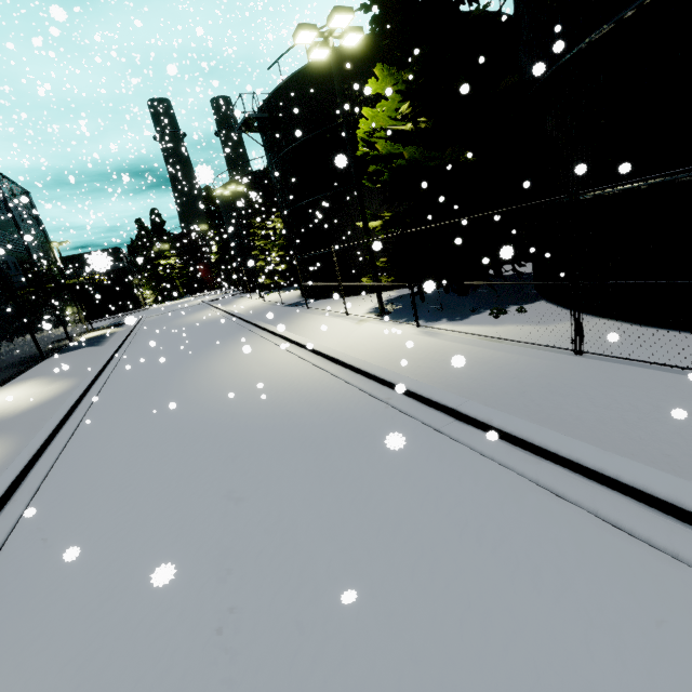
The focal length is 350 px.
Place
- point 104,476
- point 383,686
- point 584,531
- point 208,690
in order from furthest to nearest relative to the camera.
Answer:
point 104,476 > point 584,531 > point 208,690 > point 383,686

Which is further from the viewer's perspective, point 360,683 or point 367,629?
point 367,629

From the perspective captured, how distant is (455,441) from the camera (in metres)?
5.30

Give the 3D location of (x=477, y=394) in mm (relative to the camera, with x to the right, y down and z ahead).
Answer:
(2560, 938, 6742)

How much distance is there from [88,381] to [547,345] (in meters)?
16.1

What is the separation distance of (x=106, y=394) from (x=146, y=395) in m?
2.49

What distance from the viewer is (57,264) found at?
109 ft

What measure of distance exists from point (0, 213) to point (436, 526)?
38577 mm

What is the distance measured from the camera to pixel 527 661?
101 inches

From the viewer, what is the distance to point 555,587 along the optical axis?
303cm

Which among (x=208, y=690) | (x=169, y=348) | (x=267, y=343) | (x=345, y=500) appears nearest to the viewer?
(x=208, y=690)

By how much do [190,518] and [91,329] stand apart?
4596 cm

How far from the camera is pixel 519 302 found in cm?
1173

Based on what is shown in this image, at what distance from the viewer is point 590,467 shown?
3889 millimetres

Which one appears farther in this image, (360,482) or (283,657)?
(360,482)

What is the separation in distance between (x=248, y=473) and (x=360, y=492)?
2.10 metres

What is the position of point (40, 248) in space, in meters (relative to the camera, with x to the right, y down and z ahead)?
(-29.44, -9.43, 33.34)

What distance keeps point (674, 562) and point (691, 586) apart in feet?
0.71

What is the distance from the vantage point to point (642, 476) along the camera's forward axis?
3.58 metres

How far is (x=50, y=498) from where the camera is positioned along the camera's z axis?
20.8 ft

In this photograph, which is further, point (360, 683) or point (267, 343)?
point (267, 343)

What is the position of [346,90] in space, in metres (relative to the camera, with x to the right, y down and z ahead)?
(0.03, -12.90, 17.45)

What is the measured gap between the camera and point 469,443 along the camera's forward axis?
16.6ft
